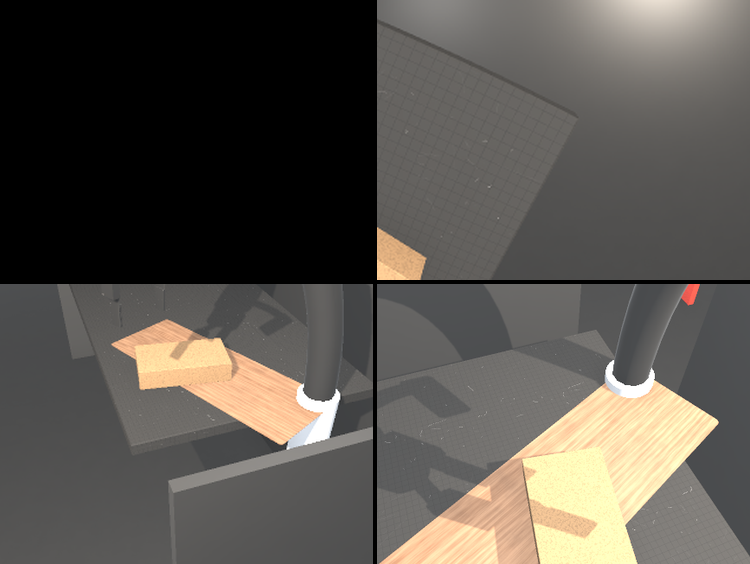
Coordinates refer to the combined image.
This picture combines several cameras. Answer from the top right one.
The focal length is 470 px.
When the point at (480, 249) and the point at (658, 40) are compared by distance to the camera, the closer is the point at (480, 249).
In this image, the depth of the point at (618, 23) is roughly 1087 mm.
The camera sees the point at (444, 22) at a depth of 1039 mm.
